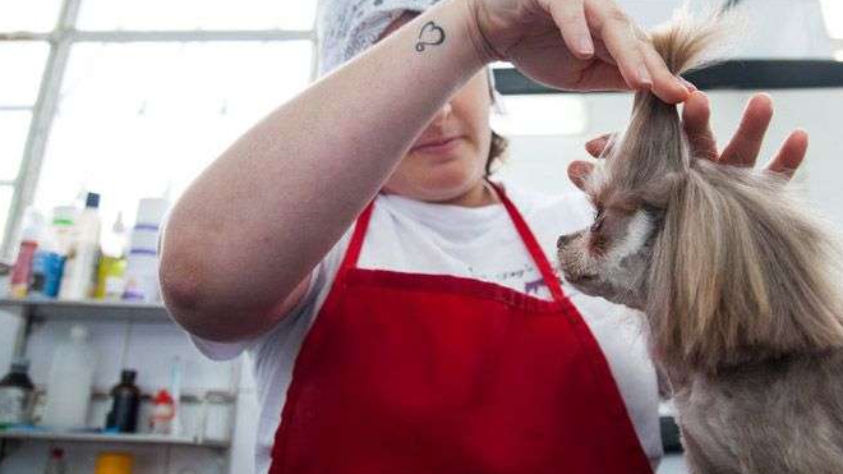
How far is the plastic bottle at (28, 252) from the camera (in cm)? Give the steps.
Edges: (35, 209), (17, 297)
Actual size ~ 25.1 cm
Apparent size = sqrt((35 - 17)**2 + (297 - 209)**2) = 90 px
Focal length ~ 640 px
Depth = focal length * actual size / apparent size = 640 * 25.1 / 90 = 178.5 cm
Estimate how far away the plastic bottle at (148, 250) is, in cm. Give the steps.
Edges: (151, 197), (140, 302)
Actual size ~ 30.1 cm
Apparent size = sqrt((151 - 140)**2 + (302 - 197)**2) = 106 px
Depth = focal length * actual size / apparent size = 640 * 30.1 / 106 = 181.7 cm
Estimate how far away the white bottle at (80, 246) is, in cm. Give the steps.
Edges: (98, 193), (73, 300)
Actual size ~ 31.2 cm
Apparent size = sqrt((98 - 73)**2 + (300 - 193)**2) = 110 px
Depth = focal length * actual size / apparent size = 640 * 31.2 / 110 = 181.5 cm
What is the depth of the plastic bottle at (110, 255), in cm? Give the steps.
Edges: (120, 212), (106, 300)
Actual size ~ 25.5 cm
Apparent size = sqrt((120 - 106)**2 + (300 - 212)**2) = 89 px
Depth = focal length * actual size / apparent size = 640 * 25.5 / 89 = 183.4 cm
